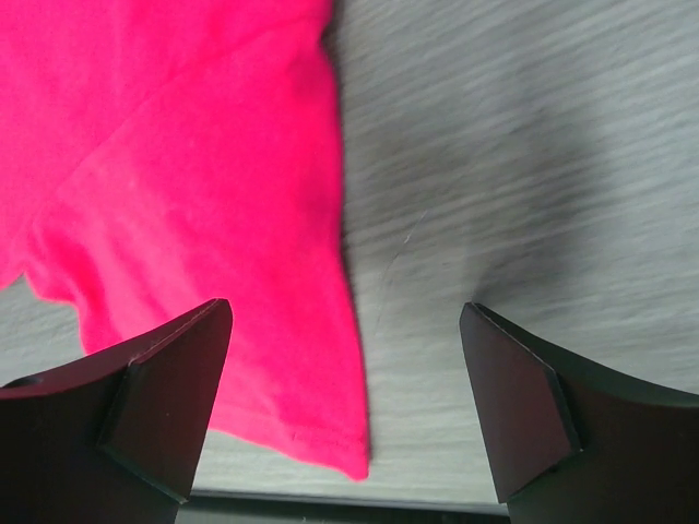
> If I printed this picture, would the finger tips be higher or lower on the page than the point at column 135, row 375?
The finger tips are higher in the picture.
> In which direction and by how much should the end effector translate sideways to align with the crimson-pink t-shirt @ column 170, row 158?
Close to 7.2 centimeters left.
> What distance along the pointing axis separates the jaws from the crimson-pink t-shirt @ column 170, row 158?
6.4 centimeters from the fingertips.
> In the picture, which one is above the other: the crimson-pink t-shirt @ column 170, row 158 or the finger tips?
The crimson-pink t-shirt @ column 170, row 158 appears above the finger tips in the picture.
